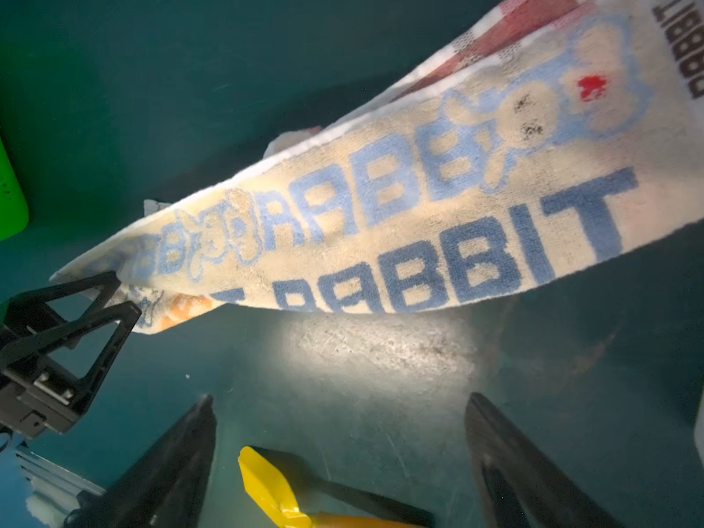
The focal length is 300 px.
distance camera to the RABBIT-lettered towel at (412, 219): 7.0 in
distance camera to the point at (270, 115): 7.7 in
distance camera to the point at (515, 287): 6.9 in
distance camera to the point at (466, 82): 5.9 in
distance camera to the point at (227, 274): 9.0 in
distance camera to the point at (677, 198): 5.5 in
